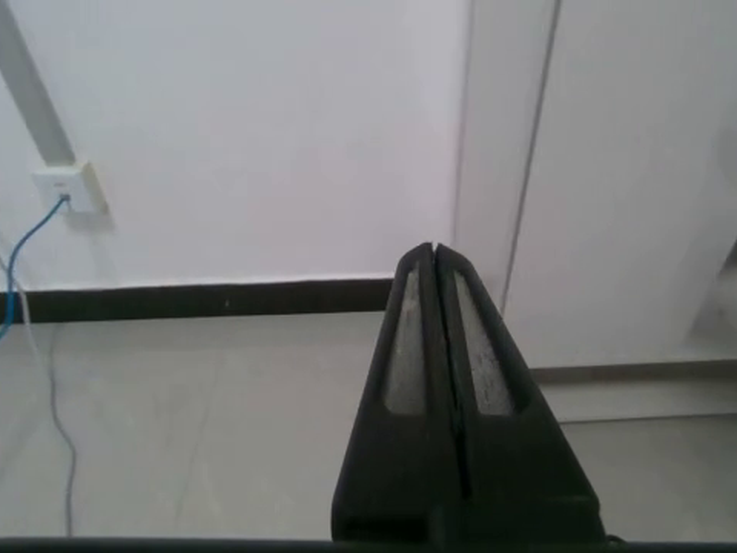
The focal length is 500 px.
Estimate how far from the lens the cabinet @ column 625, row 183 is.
around 39.2 cm
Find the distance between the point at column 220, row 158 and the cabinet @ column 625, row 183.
around 44.2 cm
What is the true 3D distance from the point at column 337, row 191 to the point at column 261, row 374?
around 26.0 cm
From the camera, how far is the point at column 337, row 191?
around 63.0 cm
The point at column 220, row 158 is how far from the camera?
around 60.2 cm
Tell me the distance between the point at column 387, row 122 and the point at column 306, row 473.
around 41.6 cm
